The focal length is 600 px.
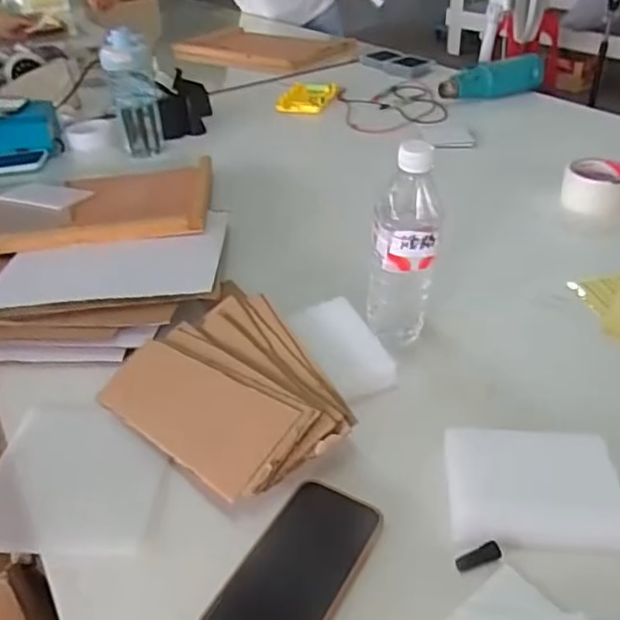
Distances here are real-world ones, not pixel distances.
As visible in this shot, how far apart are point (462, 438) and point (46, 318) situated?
0.46 metres

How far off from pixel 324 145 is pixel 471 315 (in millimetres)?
565

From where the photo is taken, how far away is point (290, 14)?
7.124 feet

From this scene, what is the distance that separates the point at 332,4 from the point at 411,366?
1.94 m

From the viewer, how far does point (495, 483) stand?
1.604 ft

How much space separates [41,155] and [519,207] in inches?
32.96

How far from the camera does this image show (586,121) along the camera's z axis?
1.10 metres

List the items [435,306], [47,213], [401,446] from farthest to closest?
[47,213] → [435,306] → [401,446]

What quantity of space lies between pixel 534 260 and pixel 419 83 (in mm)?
760

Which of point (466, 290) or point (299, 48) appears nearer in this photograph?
point (466, 290)

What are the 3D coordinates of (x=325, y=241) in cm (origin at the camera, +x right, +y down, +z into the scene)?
(2.7, -11.5, 100.6)

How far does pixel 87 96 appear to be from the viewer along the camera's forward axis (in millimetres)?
1400

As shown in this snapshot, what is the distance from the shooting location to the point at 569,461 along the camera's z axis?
49.2cm

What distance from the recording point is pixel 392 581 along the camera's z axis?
1.454 feet

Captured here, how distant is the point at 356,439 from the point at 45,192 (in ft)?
2.34

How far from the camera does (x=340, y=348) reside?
60.9 cm

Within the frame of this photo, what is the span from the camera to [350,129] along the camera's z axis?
1.20 m

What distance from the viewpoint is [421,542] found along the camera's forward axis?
0.47 m

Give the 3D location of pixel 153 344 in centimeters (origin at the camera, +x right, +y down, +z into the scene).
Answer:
(-16.7, 3.7, 64.1)

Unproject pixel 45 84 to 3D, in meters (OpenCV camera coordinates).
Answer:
(-0.598, -0.508, 1.355)

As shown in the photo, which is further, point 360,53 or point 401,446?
point 360,53

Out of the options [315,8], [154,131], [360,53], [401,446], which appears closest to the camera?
[401,446]
